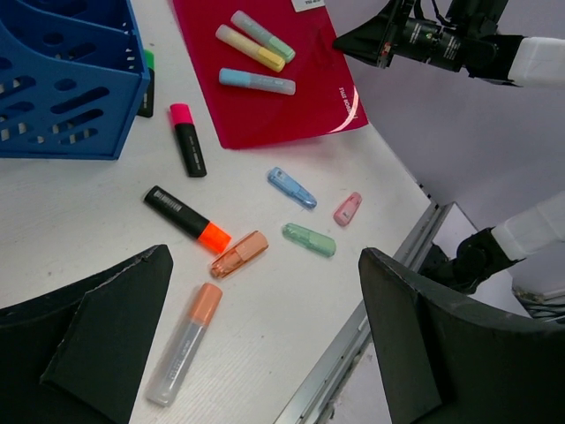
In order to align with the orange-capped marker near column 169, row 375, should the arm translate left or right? Left
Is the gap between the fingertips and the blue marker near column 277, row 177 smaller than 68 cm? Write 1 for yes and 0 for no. 1
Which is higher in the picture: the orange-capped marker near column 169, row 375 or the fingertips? The fingertips
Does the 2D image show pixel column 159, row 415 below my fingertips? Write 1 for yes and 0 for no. 1
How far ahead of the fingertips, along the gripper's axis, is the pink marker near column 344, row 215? 26.6 cm
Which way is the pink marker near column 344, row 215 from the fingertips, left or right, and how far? Right by 11.2 cm
